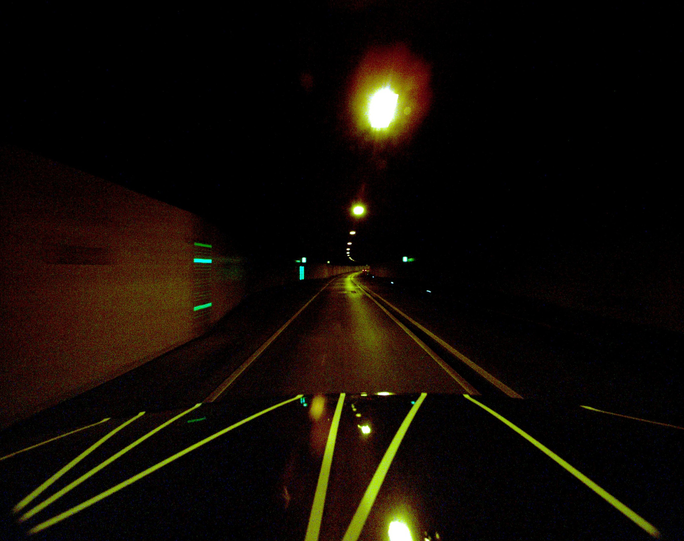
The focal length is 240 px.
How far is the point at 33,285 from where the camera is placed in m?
2.39

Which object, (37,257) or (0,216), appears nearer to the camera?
(0,216)

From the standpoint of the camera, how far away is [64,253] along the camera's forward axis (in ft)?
8.67

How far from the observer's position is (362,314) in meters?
8.83

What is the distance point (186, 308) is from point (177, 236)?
140 cm

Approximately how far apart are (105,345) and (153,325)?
2.65 ft

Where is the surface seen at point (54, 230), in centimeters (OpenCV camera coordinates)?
(-307, -45, 255)

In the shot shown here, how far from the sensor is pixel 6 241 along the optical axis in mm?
2196

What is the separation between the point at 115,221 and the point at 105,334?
1.50 meters

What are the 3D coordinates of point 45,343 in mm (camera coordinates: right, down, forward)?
(-3064, 723, 2472)

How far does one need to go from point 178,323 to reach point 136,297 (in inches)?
43.0

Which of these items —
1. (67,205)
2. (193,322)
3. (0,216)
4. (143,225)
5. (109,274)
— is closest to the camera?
(0,216)

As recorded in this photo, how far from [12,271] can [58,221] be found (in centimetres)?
66

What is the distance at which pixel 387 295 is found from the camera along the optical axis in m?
14.4

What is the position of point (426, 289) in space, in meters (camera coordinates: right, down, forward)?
(6.18, 1.22, 17.80)

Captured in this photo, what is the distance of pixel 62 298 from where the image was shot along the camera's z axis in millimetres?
2627

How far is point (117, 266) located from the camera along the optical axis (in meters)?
3.28

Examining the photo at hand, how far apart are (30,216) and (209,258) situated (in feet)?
11.8

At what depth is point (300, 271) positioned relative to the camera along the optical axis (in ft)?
101

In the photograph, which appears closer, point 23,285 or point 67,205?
point 23,285

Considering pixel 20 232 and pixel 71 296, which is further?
pixel 71 296

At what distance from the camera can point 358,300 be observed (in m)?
12.6

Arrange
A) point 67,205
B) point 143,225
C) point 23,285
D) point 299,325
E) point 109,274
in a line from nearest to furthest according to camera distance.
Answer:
1. point 23,285
2. point 67,205
3. point 109,274
4. point 143,225
5. point 299,325
